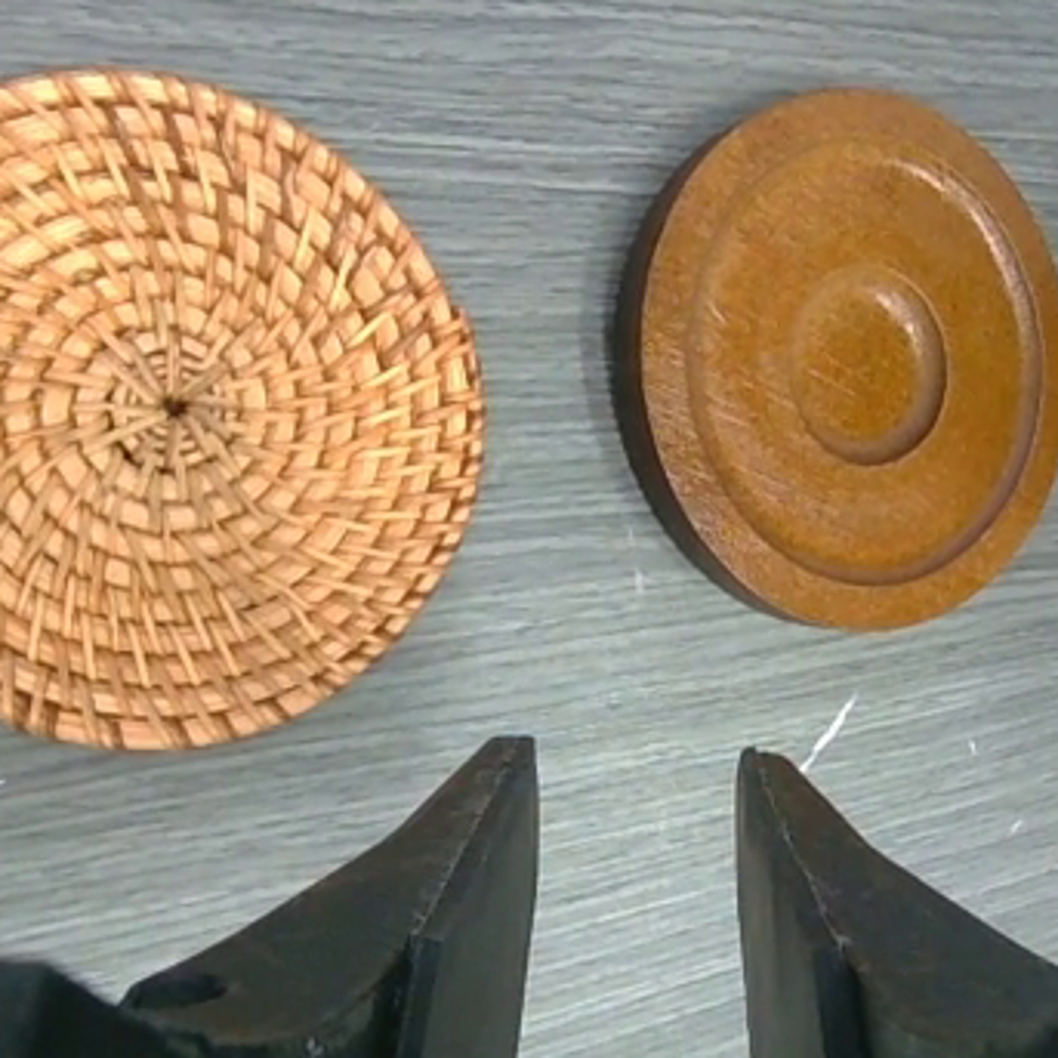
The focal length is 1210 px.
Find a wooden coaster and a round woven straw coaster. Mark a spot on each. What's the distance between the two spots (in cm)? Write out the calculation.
Wooden coaster: pixel (843, 309), depth ≈ 24.6 cm
Round woven straw coaster: pixel (124, 402), depth ≈ 19.0 cm
Gap in the image plane ≈ 12.6 cm
Depth gap = 24.6 - 19.0 = 5.6 cm
Distance = √(gap in the image plane² + depth gap²) = √(12.6² + 5.6²) = 13.8 cm
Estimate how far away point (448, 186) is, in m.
0.216
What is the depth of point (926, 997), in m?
0.073
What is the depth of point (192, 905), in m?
0.204
